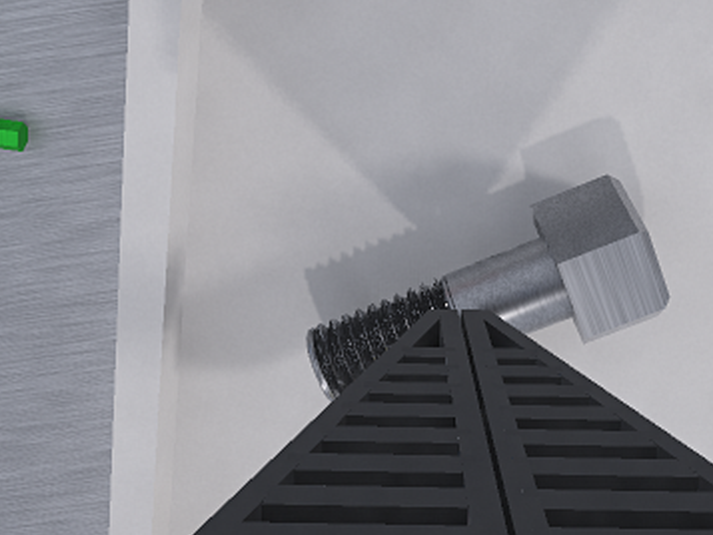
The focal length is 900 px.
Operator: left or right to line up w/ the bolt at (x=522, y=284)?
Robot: right
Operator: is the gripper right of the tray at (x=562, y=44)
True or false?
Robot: false
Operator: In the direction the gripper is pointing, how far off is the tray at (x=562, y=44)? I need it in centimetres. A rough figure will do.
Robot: 3 cm
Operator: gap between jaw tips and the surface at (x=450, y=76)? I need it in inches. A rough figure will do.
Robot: 2 in
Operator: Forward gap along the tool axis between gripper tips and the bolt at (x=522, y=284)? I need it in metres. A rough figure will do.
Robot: 0.01 m
